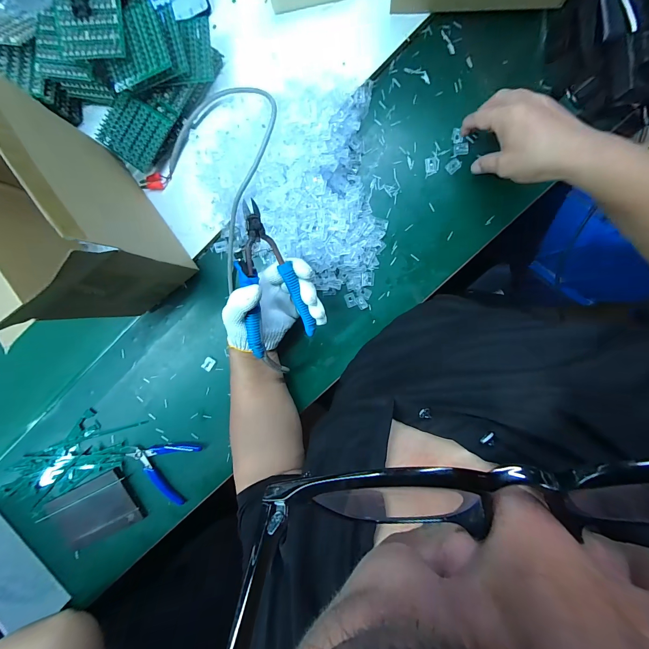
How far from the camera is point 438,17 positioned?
44.2 cm

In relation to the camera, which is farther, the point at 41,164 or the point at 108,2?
the point at 108,2

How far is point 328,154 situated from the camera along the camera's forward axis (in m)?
0.428

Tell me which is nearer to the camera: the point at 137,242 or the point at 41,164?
the point at 41,164

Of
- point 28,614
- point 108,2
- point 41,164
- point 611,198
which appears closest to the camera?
point 41,164

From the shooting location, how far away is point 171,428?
51.0cm

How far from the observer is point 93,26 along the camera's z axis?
384 mm

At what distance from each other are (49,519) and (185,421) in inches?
11.28

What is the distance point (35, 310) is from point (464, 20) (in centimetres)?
65.0

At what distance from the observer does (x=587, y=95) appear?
42.5 cm

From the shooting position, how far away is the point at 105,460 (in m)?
0.511

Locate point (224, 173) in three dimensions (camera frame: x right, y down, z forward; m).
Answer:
(-0.142, -0.214, 0.437)

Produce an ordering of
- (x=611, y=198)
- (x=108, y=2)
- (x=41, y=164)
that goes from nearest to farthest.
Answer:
(x=41, y=164) → (x=611, y=198) → (x=108, y=2)

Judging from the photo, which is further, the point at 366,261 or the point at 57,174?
the point at 366,261

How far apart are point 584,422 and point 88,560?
2.432 ft

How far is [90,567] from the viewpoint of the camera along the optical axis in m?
0.525

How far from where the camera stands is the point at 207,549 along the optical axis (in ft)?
2.366

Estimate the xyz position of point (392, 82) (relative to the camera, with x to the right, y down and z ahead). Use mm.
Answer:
(101, -359, 456)

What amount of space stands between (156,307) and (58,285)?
0.713 ft

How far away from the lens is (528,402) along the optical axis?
0.224 metres

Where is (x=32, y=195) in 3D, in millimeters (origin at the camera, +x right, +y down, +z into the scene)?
(-240, -106, 253)

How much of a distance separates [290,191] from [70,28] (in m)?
0.333
